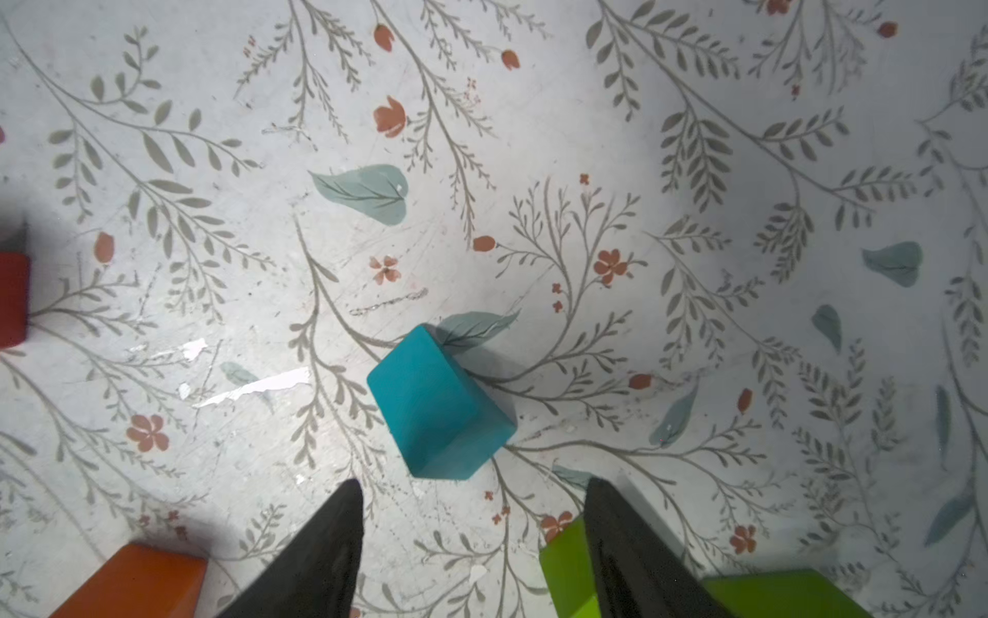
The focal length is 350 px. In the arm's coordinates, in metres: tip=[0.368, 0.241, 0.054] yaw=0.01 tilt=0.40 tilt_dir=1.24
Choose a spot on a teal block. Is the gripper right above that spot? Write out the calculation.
Teal block: pixel (447, 426)
Where the gripper would land: (469, 448)
Offset right in the picture: about -0.009 m
Offset up in the picture: about 0.013 m
Picture right, in the arm's axes = (cos(yaw), sin(yaw)) = (cos(0.01), sin(0.01)) = (1.000, 0.010)
Picture up, in the arm's axes = (-sin(yaw), cos(yaw)) = (-0.010, 1.000)
Move = offset right * picture right + offset up * picture up = -0.009 * (1.000, 0.010) + 0.013 * (-0.010, 1.000) = (-0.009, 0.013) m
Goal = tip + move = (0.368, 0.241) + (-0.009, 0.013) = (0.359, 0.254) m
Distance to move = sqrt((-0.009)^2 + 0.013^2) = 0.016 m
Lined up (within 0.02 m)? 0.016 < 0.02, so yes
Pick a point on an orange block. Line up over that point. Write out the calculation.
Orange block: pixel (149, 582)
Where the gripper would land: (469, 448)
Offset right in the picture: about -0.110 m
Offset up in the picture: about -0.043 m
Picture right, in the arm's axes = (cos(yaw), sin(yaw)) = (cos(0.01), sin(0.01)) = (1.000, 0.010)
Picture up, in the arm's axes = (-sin(yaw), cos(yaw)) = (-0.010, 1.000)
Move = offset right * picture right + offset up * picture up = -0.110 * (1.000, 0.010) + (-0.043) * (-0.010, 1.000) = (-0.110, -0.044) m
Goal = tip + move = (0.368, 0.241) + (-0.110, -0.044) = (0.258, 0.197) m
Distance to move = sqrt((-0.110)^2 + (-0.044)^2) = 0.118 m
Lined up already (within 0.02 m)? 0.118 >= 0.02, so no
